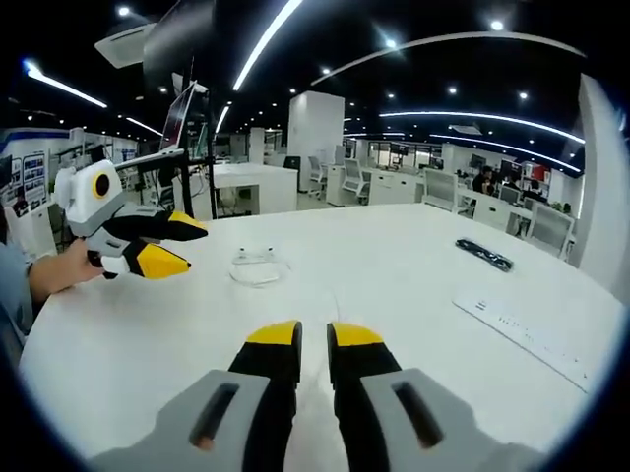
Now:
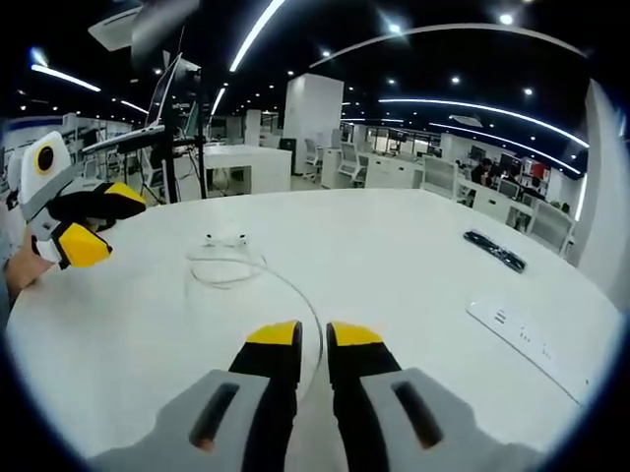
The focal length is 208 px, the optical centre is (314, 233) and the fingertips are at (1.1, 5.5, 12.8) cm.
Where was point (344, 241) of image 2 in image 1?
[352, 251]
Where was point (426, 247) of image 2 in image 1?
[421, 254]
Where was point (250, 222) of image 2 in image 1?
[273, 238]
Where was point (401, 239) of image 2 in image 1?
[399, 248]
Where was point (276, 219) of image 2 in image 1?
[294, 235]
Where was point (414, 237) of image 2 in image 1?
[411, 246]
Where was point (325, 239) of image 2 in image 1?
[337, 250]
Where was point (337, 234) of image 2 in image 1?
[346, 246]
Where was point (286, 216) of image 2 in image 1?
[303, 233]
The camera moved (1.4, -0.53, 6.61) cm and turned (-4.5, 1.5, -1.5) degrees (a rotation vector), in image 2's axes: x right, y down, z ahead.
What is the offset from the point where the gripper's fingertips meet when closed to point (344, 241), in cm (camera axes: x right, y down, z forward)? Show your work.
Same point in image 1: (352, 251)
Lens distortion: small
Corrected for the turn = (352, 251) rotated by (4.5, -1.5, 1.5) degrees = (346, 235)
Disparity in y = 235 - 241 = -6 px, too small to triangulate
Depth ≈ 28.4 cm
Right of the camera = (x - centre x) · depth / focal length = (344 - 314) · 28.4 / 208 = 4.1 cm
Down from the camera = (y - centre y) · depth / focal length = (241 - 233) · 28.4 / 208 = 1.1 cm
Offset = (right, down, depth) - fingertips = (4.1, 1.1, 28.4) - (1.1, 5.5, 12.8) = (3.0, -4.4, 15.6) cm
Between the fingers? no
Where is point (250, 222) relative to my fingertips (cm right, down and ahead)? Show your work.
Same point in image 1: (273, 238)
Lens distortion: too large to triangulate
Depth ≈ 31.6 cm
Right of the camera ≈ -10.0 cm
Down from the camera ≈ -1.7 cm
Offset = (right, down, depth) - fingertips = (-10.0, -1.7, 31.6) - (1.1, 5.5, 12.8) = (-11.1, -7.2, 18.8) cm
Between the fingers? no
